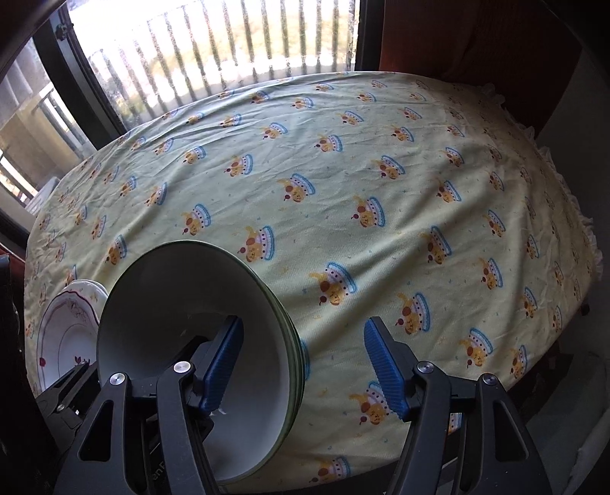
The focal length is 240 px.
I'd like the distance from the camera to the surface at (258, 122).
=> ~11.7 in.
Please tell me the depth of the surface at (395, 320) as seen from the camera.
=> ~7.4 in.
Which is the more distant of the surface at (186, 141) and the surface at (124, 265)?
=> The surface at (186, 141).
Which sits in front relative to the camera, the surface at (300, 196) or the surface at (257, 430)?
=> The surface at (257, 430).
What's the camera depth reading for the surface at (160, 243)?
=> ~8.9 in.
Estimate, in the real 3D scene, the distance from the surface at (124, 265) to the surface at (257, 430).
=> ~9.2 in.
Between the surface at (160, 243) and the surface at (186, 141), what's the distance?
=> ~7.0 in.
